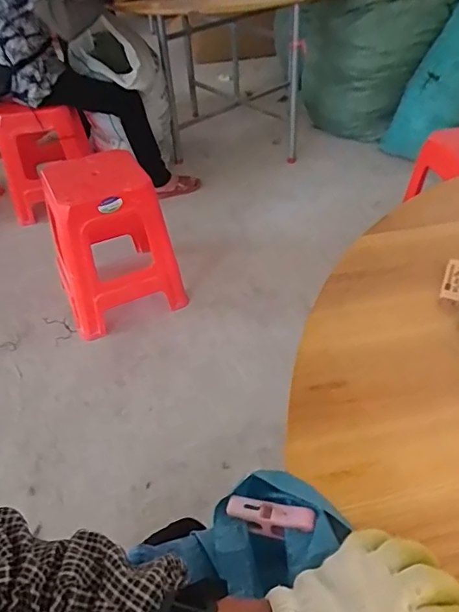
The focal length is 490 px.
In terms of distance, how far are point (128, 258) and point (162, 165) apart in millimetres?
527

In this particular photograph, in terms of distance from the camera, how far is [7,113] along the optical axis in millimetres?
1641

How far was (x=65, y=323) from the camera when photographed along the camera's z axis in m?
1.514

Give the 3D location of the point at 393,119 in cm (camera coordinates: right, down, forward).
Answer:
(79.5, -90.1, 234.6)

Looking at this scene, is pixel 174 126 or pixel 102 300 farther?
pixel 174 126

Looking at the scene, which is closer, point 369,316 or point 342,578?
point 342,578

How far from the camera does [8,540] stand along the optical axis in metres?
0.342

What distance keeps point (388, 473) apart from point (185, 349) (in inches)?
45.10

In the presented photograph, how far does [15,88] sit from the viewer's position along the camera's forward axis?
1.550 metres

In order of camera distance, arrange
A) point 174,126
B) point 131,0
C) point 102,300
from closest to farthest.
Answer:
point 102,300 < point 131,0 < point 174,126

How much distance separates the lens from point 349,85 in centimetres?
243.5

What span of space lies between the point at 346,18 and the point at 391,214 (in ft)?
7.015

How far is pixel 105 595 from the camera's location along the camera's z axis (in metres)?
0.312

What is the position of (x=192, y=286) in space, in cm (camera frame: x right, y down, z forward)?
(-14.0, -7.4, 182.6)

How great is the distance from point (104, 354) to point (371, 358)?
113.9 cm

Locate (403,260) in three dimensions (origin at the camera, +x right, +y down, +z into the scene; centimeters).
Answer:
(22.0, -5.8, 61.2)

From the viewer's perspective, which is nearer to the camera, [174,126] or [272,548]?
[272,548]

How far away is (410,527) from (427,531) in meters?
0.012

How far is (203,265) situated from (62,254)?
55.8 centimetres

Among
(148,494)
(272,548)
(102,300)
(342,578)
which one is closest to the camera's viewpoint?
(342,578)

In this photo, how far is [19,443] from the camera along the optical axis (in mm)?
1283

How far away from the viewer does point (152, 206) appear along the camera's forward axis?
4.518ft

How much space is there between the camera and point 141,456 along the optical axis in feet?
4.062
